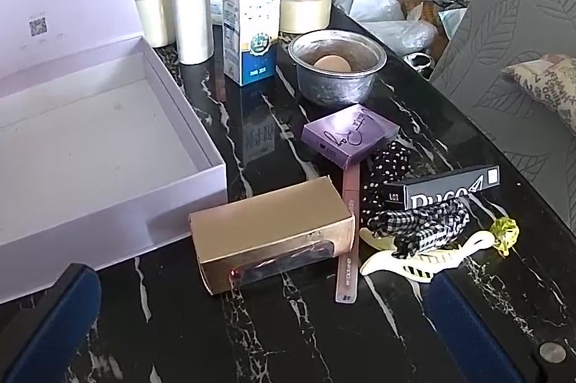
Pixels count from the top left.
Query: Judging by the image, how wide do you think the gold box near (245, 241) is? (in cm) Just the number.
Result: 5.3
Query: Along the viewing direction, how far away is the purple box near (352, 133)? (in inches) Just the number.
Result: 13.2
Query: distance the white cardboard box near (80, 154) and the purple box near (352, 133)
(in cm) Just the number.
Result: 25.0
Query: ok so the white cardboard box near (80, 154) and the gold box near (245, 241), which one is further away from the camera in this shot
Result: white cardboard box
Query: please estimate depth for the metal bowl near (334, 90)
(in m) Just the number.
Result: 0.374
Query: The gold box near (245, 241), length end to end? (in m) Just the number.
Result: 0.099
